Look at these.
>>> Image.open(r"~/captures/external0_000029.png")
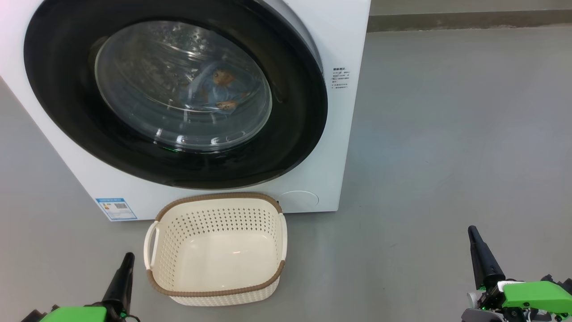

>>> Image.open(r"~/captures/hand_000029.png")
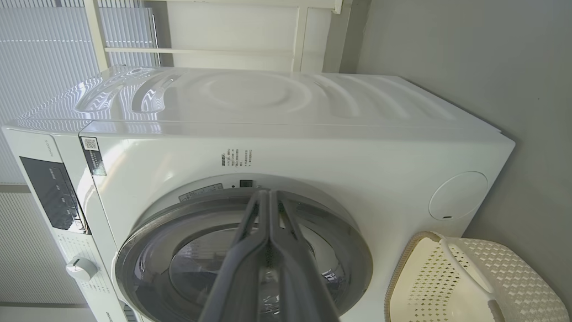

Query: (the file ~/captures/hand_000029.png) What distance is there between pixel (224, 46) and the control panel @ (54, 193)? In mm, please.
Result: Estimated: 866 mm.
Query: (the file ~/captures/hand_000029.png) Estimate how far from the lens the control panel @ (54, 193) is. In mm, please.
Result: 397 mm, roughly.
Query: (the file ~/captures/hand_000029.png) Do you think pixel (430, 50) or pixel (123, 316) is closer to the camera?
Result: The closer one is pixel (123, 316).
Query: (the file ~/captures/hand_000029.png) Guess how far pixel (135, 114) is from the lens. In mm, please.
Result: Roughly 411 mm.
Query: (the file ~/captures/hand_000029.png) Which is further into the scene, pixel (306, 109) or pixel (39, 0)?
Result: Looks like pixel (39, 0).
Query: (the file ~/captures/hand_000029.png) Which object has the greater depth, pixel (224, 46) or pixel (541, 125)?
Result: Pixel (224, 46), it's more distant.
